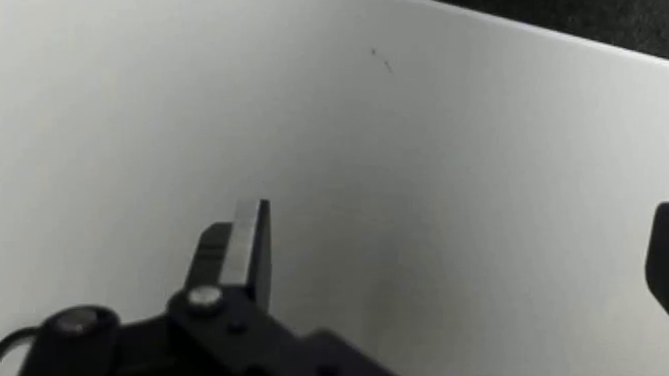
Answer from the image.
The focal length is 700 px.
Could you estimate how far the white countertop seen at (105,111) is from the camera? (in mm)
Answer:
443 millimetres
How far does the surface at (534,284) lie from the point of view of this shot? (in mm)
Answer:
470 millimetres
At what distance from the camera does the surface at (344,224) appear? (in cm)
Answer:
46.1 centimetres
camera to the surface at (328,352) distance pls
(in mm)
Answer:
98 millimetres
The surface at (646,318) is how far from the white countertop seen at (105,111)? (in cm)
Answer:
38.0 centimetres
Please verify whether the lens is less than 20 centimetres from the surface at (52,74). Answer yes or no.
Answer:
No
